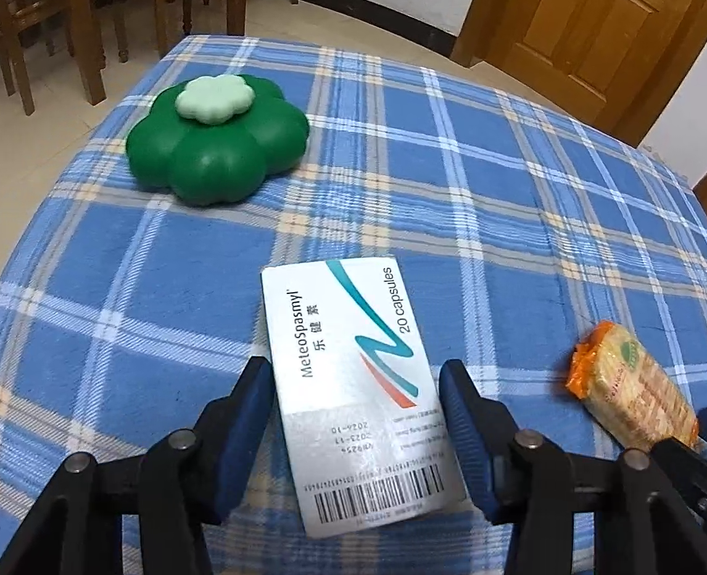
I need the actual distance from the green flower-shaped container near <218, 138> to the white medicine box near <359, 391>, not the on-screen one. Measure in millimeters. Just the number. 126
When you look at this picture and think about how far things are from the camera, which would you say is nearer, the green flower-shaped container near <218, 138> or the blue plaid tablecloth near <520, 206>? green flower-shaped container
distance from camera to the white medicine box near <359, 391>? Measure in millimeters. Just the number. 111
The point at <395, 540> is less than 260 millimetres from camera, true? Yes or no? yes
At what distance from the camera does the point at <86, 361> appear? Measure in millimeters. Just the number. 121
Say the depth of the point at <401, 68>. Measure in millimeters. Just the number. 275
